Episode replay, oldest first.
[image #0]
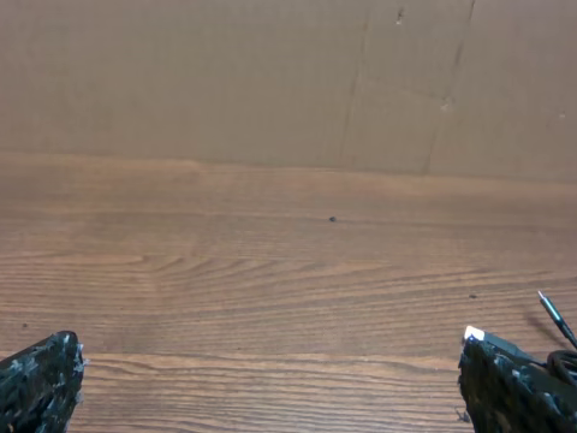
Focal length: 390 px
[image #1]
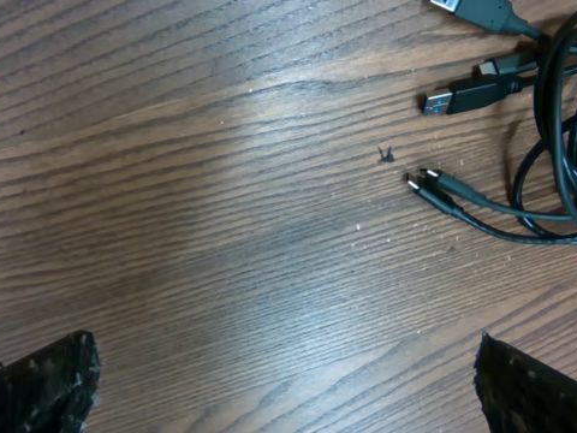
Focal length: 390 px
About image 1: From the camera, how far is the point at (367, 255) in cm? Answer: 21.2 cm.
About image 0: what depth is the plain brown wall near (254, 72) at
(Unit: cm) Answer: 55.5 cm.
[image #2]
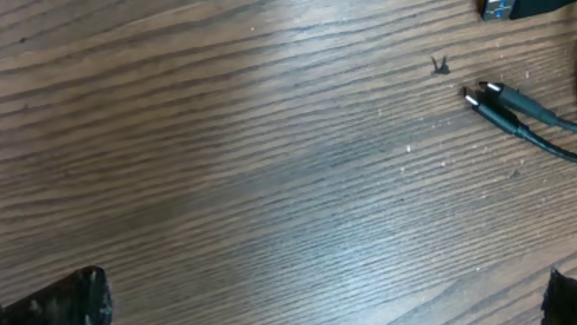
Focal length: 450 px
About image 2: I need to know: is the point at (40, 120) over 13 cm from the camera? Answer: Yep.
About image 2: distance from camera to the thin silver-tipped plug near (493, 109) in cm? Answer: 18.8 cm.
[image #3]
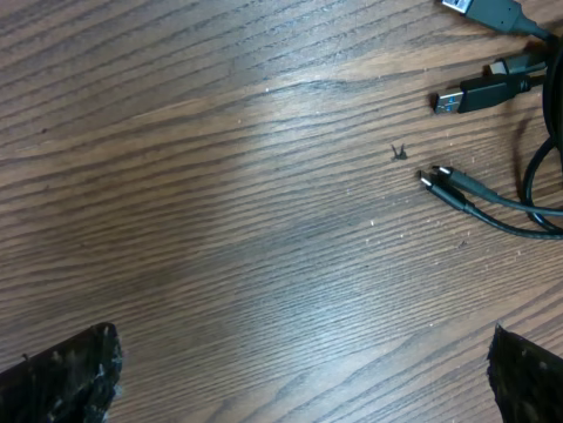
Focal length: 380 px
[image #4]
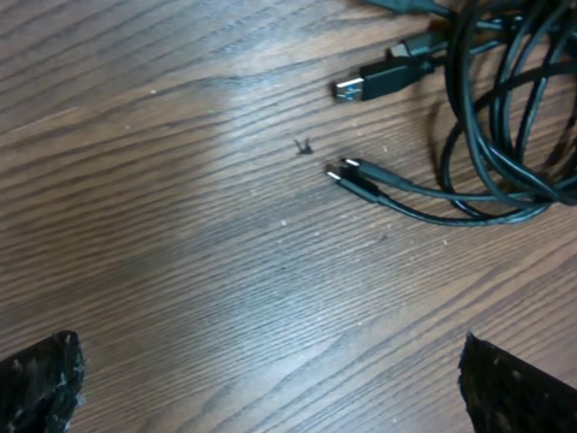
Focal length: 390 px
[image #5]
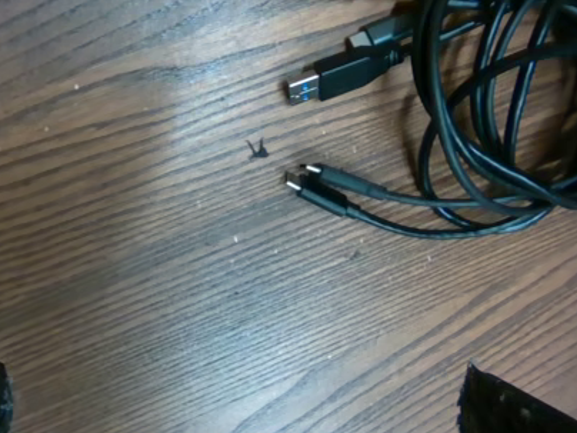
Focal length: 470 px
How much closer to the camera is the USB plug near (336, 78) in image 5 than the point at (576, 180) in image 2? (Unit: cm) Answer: 2.9 cm.
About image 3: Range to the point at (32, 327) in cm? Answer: 19.9 cm.
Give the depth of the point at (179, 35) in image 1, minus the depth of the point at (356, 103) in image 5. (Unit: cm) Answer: -3.6 cm.
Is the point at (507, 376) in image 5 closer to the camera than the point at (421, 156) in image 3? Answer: Nope.
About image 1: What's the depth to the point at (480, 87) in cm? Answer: 18.0 cm.
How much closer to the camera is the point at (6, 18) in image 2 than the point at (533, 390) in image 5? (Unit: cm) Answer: 11.2 cm.
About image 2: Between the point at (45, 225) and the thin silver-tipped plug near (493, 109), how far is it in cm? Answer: 19.8 cm.
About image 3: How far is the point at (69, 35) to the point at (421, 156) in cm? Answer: 17.1 cm.
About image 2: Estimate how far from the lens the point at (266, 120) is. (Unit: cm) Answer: 19.2 cm.
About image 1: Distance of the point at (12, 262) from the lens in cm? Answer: 18.2 cm.
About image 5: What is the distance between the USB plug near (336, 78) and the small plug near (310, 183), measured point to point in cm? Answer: 4.3 cm.
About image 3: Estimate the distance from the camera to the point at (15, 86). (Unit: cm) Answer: 16.8 cm.
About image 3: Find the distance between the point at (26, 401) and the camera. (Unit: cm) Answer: 6.8 cm.
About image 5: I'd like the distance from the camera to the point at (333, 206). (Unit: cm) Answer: 19.9 cm.
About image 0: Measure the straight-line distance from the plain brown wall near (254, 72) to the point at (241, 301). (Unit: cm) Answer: 34.8 cm.
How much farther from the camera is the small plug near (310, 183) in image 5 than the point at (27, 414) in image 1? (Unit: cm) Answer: 12.4 cm.
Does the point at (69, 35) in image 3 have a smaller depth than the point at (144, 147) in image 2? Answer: Yep.
